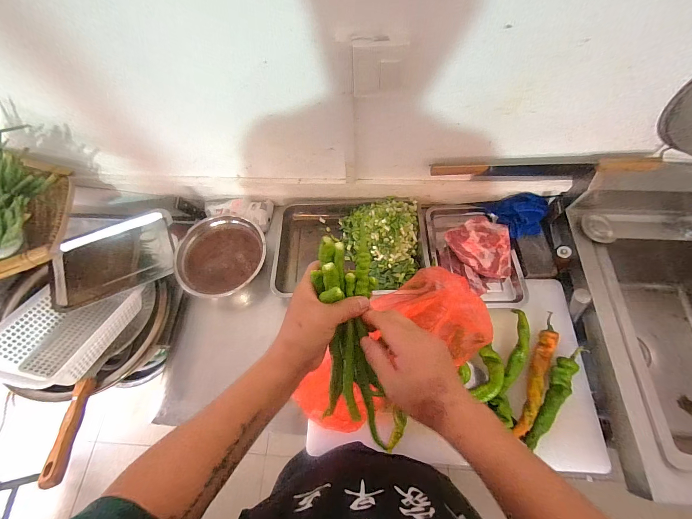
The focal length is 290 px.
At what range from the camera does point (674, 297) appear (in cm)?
91.3

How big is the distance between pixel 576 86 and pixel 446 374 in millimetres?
565

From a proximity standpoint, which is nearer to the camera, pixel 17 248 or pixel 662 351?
pixel 17 248

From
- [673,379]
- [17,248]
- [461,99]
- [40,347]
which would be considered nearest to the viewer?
[461,99]

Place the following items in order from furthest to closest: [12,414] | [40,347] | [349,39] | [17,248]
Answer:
[12,414]
[40,347]
[17,248]
[349,39]

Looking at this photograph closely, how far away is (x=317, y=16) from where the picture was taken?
434mm

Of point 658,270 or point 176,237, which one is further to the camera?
point 658,270

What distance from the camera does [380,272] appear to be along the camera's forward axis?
745 millimetres

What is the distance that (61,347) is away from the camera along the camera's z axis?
73.8cm

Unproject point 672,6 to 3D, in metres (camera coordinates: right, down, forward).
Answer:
(0.461, -0.357, 0.412)

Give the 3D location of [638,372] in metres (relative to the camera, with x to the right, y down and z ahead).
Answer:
(0.588, 0.227, 0.587)

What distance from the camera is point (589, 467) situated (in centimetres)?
56.5

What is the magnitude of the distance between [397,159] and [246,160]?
369 millimetres

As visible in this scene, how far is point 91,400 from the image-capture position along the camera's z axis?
53.69 inches

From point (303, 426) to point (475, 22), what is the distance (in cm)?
81.3

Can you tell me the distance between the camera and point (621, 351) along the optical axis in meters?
0.60

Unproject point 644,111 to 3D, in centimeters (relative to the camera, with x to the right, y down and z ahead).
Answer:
(55.7, -27.7, 54.6)

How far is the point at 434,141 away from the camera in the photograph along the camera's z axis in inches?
25.05

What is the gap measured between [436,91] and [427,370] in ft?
1.59

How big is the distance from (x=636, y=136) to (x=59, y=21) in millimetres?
1119

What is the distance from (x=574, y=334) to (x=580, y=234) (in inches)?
9.84

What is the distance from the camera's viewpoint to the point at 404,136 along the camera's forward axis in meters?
0.63
